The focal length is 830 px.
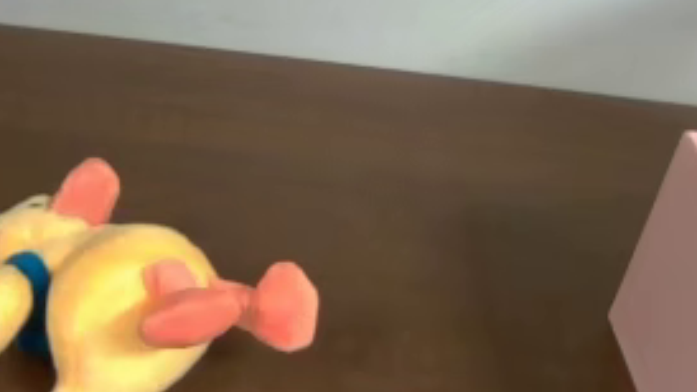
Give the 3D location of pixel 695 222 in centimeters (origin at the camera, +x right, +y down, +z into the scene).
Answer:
(13.5, 1.0, 33.5)

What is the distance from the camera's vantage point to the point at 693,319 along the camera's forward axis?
1.079 ft

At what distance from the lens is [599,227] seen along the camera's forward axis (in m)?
0.480

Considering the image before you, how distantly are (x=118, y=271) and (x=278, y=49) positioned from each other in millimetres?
354

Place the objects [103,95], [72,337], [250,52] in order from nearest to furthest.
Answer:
[72,337] < [103,95] < [250,52]

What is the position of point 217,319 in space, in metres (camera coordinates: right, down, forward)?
(-0.045, 0.042, 0.280)

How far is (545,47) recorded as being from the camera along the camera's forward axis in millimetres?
625

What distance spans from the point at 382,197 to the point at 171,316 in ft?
0.714

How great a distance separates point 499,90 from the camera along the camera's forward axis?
0.625 meters

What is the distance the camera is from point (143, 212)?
0.424 meters

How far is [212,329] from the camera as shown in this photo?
0.280 m

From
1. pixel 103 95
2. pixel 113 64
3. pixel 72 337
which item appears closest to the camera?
pixel 72 337

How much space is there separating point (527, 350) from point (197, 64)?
323mm

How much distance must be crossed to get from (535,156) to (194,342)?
0.321m

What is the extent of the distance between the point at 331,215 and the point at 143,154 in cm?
11.7

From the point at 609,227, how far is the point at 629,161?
93mm

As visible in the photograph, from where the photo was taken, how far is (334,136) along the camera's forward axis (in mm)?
526

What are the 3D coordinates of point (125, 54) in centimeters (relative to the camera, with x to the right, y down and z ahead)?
(-16.2, -10.2, 58.6)

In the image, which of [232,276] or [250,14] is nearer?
[232,276]

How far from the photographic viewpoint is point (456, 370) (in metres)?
0.363

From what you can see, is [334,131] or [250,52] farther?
[250,52]

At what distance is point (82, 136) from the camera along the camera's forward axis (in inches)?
18.87
